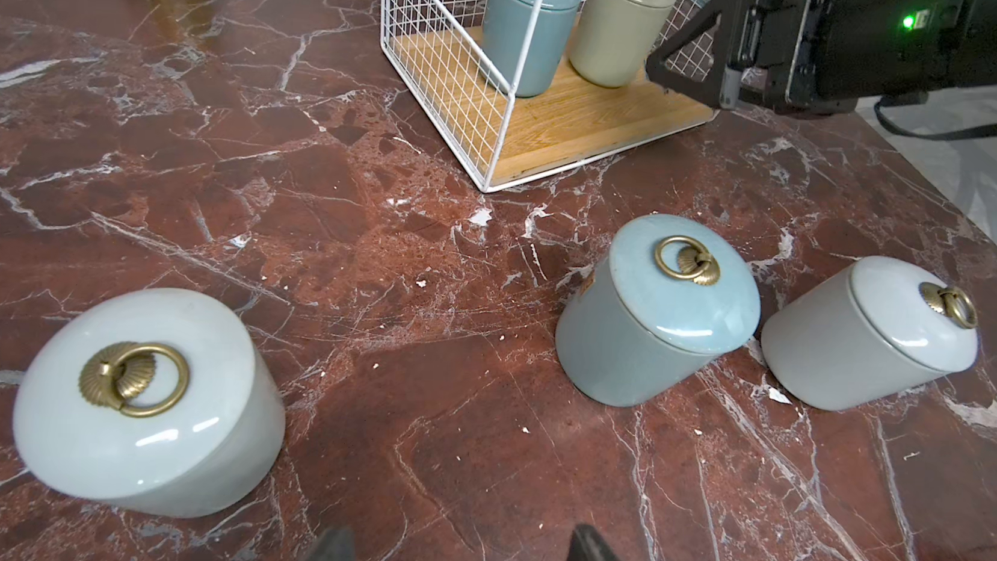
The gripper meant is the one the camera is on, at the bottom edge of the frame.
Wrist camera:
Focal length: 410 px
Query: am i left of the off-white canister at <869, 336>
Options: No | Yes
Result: Yes
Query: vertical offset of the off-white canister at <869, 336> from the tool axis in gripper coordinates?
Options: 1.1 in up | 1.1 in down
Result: 1.1 in down
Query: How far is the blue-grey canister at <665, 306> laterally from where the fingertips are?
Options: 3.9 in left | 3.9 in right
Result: 3.9 in right
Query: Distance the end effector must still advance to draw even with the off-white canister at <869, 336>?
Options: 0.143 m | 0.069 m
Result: 0.143 m
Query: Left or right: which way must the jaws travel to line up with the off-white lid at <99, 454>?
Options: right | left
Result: left
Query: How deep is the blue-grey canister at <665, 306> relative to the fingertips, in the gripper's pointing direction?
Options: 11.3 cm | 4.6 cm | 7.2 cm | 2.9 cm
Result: 11.3 cm
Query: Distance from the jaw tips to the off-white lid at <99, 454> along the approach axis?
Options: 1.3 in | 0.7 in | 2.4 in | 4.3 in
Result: 1.3 in
